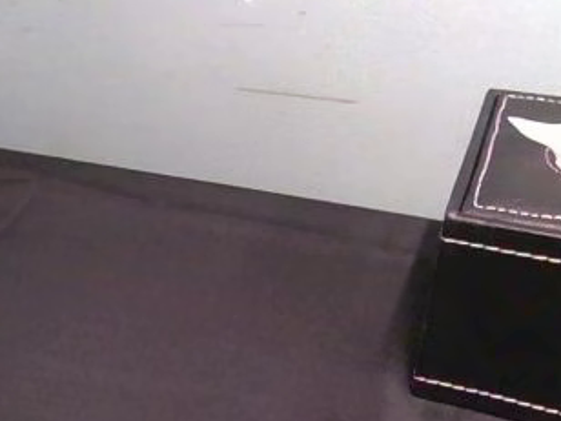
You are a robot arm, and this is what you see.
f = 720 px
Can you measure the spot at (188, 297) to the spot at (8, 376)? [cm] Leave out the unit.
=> 10.2
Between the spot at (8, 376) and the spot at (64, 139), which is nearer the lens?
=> spot at (8, 376)
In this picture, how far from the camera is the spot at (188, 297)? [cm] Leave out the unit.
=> 37.9
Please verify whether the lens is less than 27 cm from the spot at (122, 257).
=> no
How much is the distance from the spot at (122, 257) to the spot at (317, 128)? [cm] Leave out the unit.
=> 37.2
